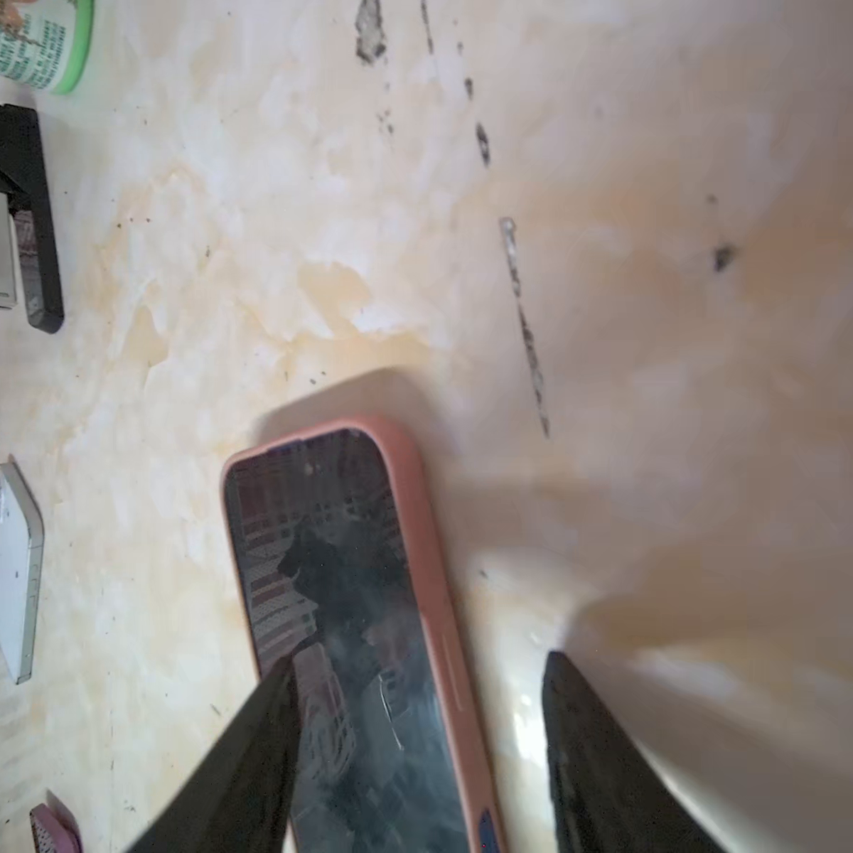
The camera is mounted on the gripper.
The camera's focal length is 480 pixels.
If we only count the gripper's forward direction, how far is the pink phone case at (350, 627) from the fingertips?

about 2.4 cm

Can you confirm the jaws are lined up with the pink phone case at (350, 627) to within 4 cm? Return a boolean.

true

